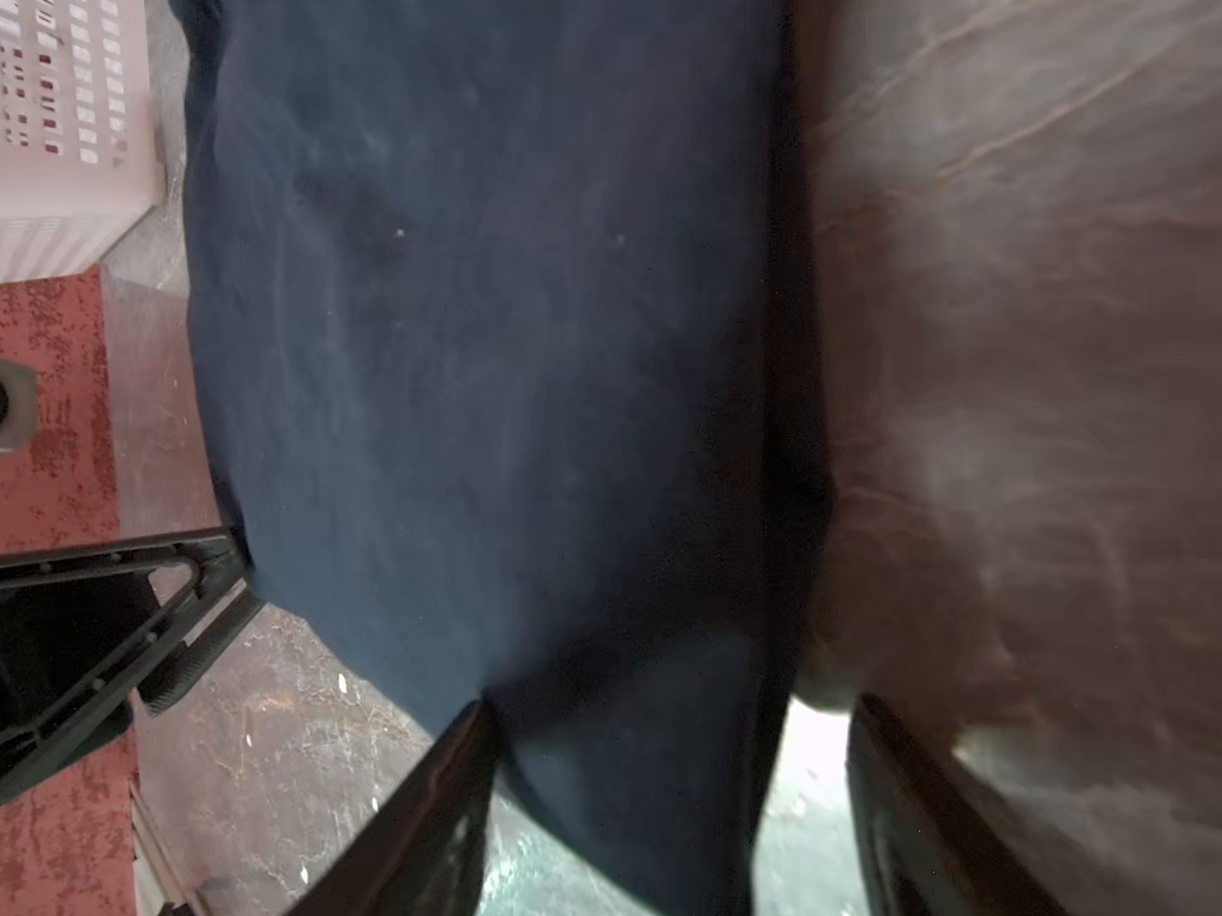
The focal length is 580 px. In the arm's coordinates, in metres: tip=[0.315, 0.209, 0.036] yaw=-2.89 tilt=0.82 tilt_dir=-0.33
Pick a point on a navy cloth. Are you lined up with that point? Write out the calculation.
Navy cloth: pixel (494, 308)
Going straight down, the gripper lands at: (734, 683)
Offset right in the image ≈ -0.026 m
Offset up in the image ≈ 0.067 m
Image right, in the arm's axes = (cos(yaw), sin(yaw)) = (cos(-2.89), sin(-2.89)) = (-0.969, -0.249)
Image up, in the arm's axes = (-sin(yaw), cos(yaw)) = (0.249, -0.969)
Move = offset right × image right + offset up × image up = -0.026 × (-0.969, -0.249) + 0.067 × (0.249, -0.969) = (0.042, -0.058) m
Goal = tip + move = (0.315, 0.209) + (0.042, -0.058) = (0.357, 0.151) m
Length of the move = √(0.042² + (-0.058)²) = 0.072 m
Lined up (within 0.02 m)? 0.072 ≥ 0.02, so no
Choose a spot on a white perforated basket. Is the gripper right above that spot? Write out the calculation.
White perforated basket: pixel (13, 84)
Going straight down, the gripper lands at: (734, 683)
Offset right in the image ≈ -0.389 m
Offset up in the image ≈ 0.196 m
Image right, in the arm's axes = (cos(yaw), sin(yaw)) = (cos(-2.89), sin(-2.89)) = (-0.969, -0.249)
Image up, in the arm's axes = (-sin(yaw), cos(yaw)) = (0.249, -0.969)
Move = offset right × image right + offset up × image up = -0.389 × (-0.969, -0.249) + 0.196 × (0.249, -0.969) = (0.426, -0.093) m
Goal = tip + move = (0.315, 0.209) + (0.426, -0.093) = (0.741, 0.116) m
Length of the move = √(0.426² + (-0.093)²) = 0.436 m
Lined up (within 0.02 m)? 0.436 ≥ 0.02, so no
